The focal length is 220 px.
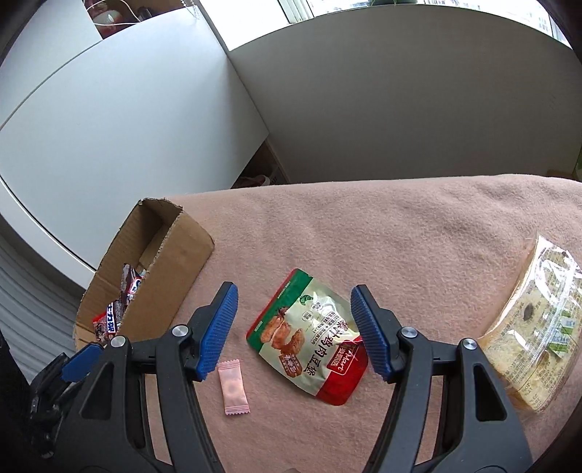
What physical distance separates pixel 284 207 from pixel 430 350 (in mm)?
206

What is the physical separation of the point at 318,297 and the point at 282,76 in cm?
58.7

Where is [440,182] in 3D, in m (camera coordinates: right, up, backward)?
(0.148, 0.047, -0.186)

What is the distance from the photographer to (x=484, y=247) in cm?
13.0

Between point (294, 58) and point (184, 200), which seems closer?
point (184, 200)

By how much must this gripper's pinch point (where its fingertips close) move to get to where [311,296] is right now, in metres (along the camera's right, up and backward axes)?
(0.014, -0.015, -0.039)

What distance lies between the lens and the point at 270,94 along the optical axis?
573mm

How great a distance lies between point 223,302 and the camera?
0.318ft

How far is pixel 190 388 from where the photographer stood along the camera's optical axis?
1.97 inches

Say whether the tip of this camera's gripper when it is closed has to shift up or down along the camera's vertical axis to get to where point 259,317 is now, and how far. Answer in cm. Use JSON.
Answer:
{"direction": "down", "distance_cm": 3.8}

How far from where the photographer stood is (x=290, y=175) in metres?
0.84

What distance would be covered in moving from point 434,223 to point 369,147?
20.23 inches

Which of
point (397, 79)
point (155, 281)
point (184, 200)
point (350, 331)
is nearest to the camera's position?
point (350, 331)

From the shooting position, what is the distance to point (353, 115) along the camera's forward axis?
54.1 centimetres

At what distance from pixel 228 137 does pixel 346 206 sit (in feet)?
1.55

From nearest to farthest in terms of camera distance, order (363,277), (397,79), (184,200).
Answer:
(363,277) < (184,200) < (397,79)

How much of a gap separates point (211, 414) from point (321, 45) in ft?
2.23

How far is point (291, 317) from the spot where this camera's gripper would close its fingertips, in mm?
44

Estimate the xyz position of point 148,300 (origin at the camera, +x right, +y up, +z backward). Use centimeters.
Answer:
(-14.2, -7.0, -18.0)

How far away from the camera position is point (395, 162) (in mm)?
610

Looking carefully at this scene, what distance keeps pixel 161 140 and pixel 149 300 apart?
36.0cm

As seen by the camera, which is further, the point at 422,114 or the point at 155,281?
the point at 422,114

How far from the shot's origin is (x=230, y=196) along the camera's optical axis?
0.31m

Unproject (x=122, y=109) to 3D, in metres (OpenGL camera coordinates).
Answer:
(-0.328, 0.232, -0.293)

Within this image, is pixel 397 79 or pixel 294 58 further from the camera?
pixel 294 58

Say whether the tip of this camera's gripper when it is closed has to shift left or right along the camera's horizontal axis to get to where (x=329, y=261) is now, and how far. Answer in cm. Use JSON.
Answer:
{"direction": "right", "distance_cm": 3.1}

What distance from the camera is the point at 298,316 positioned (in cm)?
15.8
